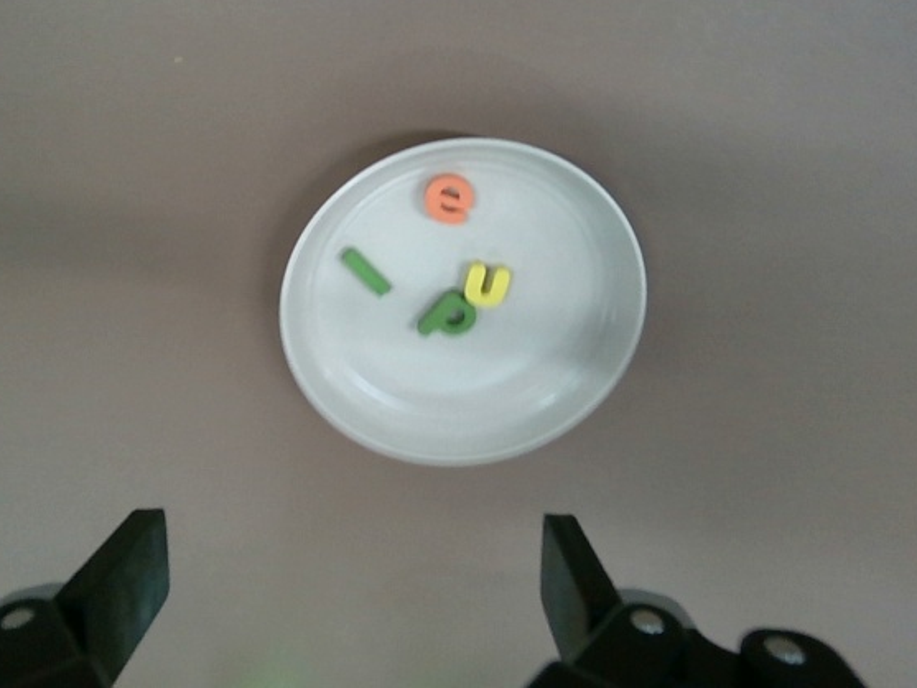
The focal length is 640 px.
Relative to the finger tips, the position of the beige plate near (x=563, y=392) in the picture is higher.
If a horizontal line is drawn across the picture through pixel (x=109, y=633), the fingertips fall above it.
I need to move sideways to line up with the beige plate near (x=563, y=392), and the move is 11 cm right.
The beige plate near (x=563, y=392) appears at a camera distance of 38 cm.
